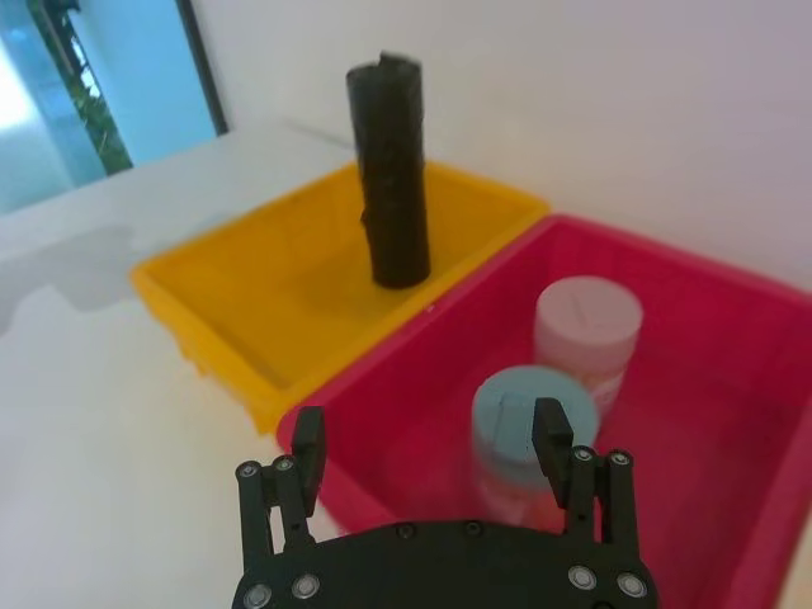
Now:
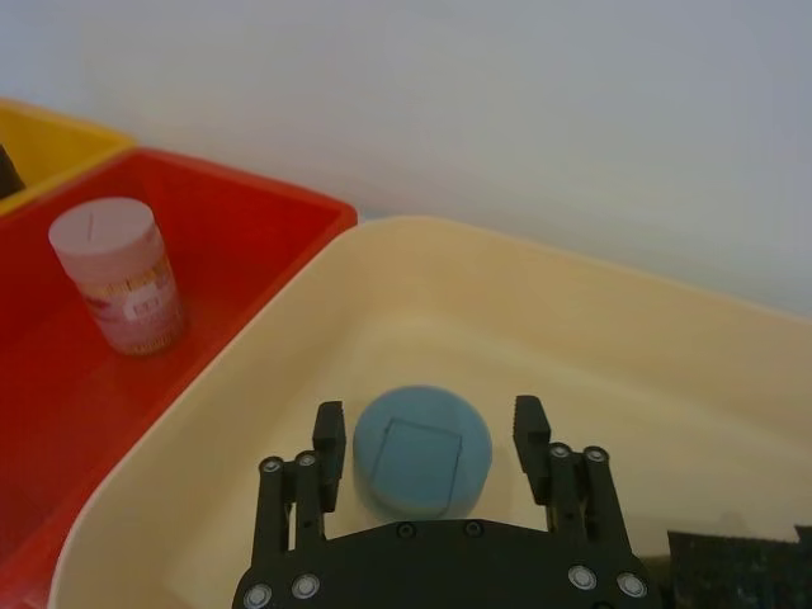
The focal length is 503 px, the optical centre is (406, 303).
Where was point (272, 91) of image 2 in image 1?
[681, 158]
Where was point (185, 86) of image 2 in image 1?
[569, 147]
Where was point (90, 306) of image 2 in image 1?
hidden
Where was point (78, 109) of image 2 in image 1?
[437, 161]
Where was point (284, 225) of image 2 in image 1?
[734, 317]
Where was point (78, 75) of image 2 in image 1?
[450, 131]
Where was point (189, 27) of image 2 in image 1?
[598, 90]
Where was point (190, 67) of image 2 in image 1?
[583, 129]
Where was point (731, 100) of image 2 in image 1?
out of view
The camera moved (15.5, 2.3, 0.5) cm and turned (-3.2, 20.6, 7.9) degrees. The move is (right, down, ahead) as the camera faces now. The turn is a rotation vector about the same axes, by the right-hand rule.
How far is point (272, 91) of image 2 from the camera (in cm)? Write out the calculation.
Same point in image 1: (681, 158)
Lens distortion: small
Without the rotation = (681, 158) rotated by (3.2, -20.6, -7.9) degrees = (459, 123)
Parallax in x = 459 − 272 = 187 px
Pixels from centre = 459 − 406 = 53 px
Depth = (focal length × move right − pixels from centre × move ahead) ÷ parallax = (503 × 15.5 − 53 × 0.5) ÷ 187 = (7796.5 − 26.5) ÷ 187 = 7770 ÷ 187 = 41.6 cm
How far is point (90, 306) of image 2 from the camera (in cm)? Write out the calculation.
Same point in image 1: hidden, so can't triangulate
Depth by eye ≈ 26.9 cm
